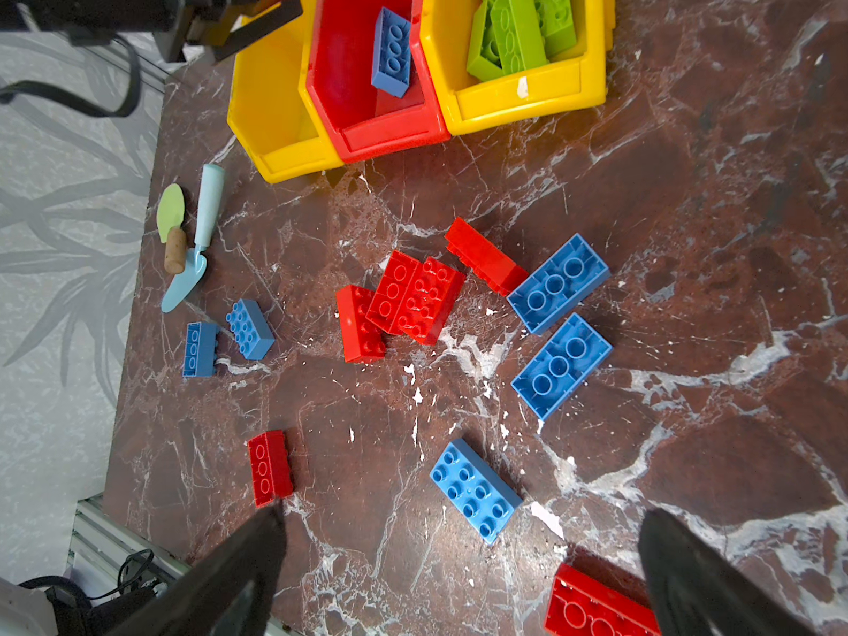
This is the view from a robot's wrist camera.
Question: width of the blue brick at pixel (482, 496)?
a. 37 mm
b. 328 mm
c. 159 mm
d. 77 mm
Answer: a

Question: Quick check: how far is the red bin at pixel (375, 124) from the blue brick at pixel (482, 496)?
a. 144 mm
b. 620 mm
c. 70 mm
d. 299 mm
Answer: d

